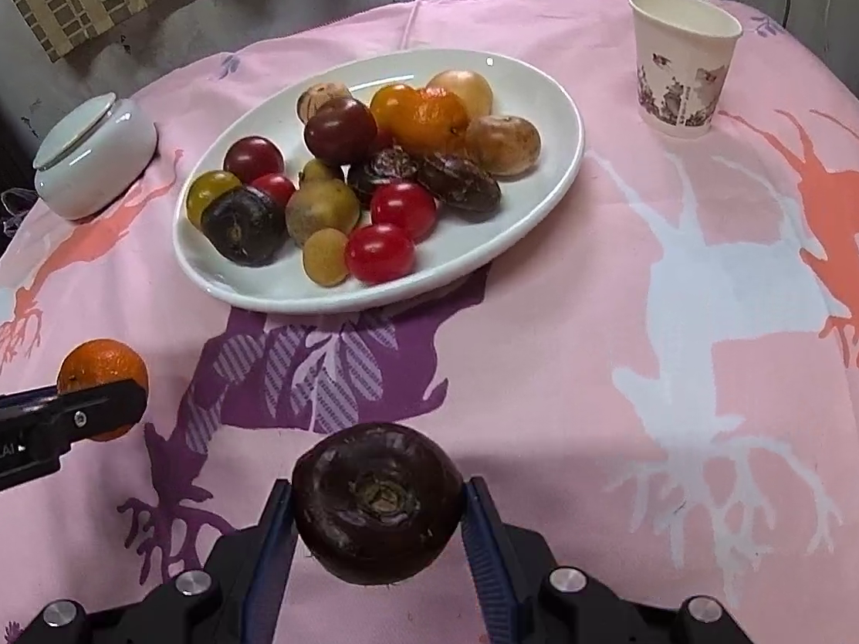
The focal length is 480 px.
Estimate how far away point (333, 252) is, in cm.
22.3
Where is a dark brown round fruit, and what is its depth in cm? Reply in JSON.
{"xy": [378, 499], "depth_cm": 10.8}
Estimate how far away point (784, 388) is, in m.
0.149
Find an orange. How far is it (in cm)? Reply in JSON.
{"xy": [434, 127], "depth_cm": 23.7}
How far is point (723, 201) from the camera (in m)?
0.199
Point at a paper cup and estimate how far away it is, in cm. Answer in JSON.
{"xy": [687, 39], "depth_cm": 16.8}
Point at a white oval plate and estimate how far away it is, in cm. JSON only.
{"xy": [206, 266], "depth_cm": 25.3}
